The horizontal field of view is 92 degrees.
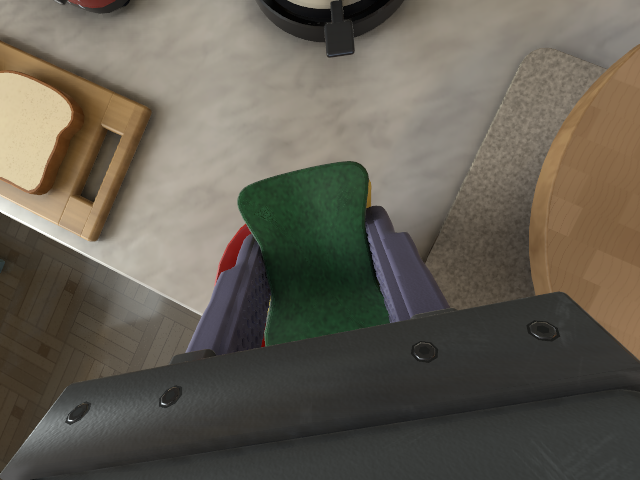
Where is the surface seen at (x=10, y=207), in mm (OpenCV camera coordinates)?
(-358, -38, 359)

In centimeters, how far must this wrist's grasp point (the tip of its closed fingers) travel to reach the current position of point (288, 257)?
2.3

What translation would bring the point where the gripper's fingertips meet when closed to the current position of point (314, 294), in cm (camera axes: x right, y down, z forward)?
(-0.1, 2.5, -1.7)

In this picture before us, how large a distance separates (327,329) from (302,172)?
0.07m

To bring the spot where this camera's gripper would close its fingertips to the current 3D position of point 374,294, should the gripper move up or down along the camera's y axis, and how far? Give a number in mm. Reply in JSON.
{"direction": "down", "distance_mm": 24}

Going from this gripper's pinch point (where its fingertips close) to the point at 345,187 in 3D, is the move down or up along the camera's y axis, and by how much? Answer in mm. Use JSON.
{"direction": "up", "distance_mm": 21}

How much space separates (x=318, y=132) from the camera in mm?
322

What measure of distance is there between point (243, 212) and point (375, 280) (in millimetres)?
64

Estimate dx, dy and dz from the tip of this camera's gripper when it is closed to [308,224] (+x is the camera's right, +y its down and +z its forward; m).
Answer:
(-0.004, -0.005, -0.018)

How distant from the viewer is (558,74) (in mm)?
294

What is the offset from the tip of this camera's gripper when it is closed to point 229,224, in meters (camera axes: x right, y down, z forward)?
(-0.096, -0.015, 0.180)

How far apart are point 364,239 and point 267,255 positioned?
42 mm

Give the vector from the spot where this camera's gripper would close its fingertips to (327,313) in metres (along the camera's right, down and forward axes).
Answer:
(0.005, 0.033, -0.017)

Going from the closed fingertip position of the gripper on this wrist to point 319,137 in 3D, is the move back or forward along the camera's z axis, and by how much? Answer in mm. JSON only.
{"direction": "forward", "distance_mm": 169}

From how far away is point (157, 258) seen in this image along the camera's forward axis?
34.1 centimetres

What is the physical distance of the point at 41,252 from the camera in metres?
1.32

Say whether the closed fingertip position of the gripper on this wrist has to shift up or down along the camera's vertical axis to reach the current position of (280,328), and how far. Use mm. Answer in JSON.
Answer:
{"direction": "down", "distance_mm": 40}

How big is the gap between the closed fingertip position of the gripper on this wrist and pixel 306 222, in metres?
0.02

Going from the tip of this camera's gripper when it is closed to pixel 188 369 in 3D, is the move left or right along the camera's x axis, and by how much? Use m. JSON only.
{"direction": "left", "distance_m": 0.027}

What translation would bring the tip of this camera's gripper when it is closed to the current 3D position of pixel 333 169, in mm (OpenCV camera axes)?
(7, -29, -21)
